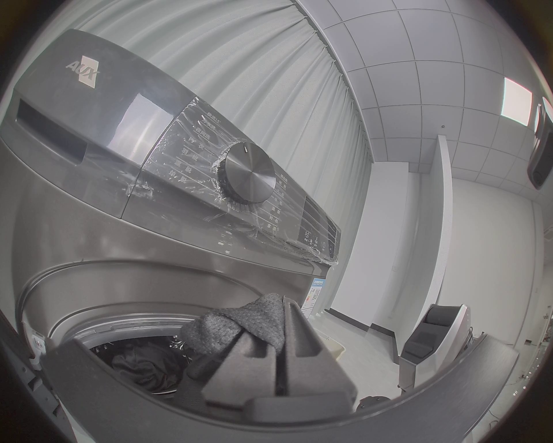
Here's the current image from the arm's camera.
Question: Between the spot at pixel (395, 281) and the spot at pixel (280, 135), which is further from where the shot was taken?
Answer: The spot at pixel (395, 281).

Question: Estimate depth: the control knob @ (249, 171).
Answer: 0.13 metres.

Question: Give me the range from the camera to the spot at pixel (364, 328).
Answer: 1.74 metres.

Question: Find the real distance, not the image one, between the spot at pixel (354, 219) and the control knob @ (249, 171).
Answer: 2.27 metres.

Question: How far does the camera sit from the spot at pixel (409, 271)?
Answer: 1.77 metres.

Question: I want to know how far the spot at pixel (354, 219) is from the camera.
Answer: 2.07 metres.

